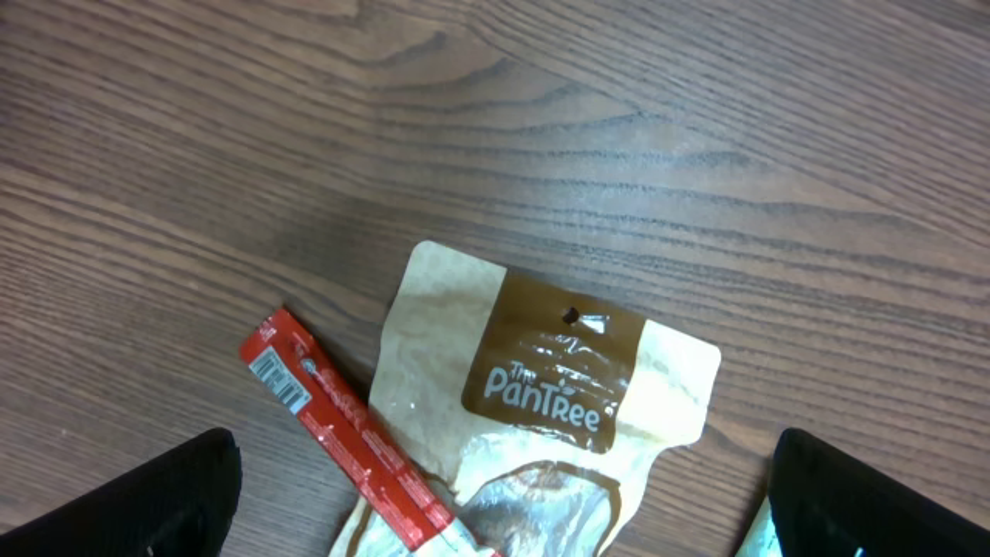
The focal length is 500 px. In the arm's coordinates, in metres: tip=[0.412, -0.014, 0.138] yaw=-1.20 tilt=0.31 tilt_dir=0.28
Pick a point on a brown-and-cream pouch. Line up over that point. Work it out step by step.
Brown-and-cream pouch: at (537, 387)
Going straight down, the gripper lands at: (486, 314)
Offset right in the image ≈ 0.023 m
Offset up in the image ≈ -0.030 m
Image right, in the arm's axes = (cos(yaw), sin(yaw)) = (cos(-1.20), sin(-1.20)) = (0.362, -0.932)
Image up, in the arm's axes = (-sin(yaw), cos(yaw)) = (0.932, 0.362)
Move = offset right × image right + offset up × image up = 0.023 × (0.362, -0.932) + (-0.030) × (0.932, 0.362) = (-0.020, -0.032) m
Goal = tip + move = (0.412, -0.014) + (-0.020, -0.032) = (0.392, -0.046) m
Distance to move = √((-0.020)² + (-0.032)²) = 0.038 m
Lined up before moving (within 0.02 m)? 0.038 ≥ 0.02, so no
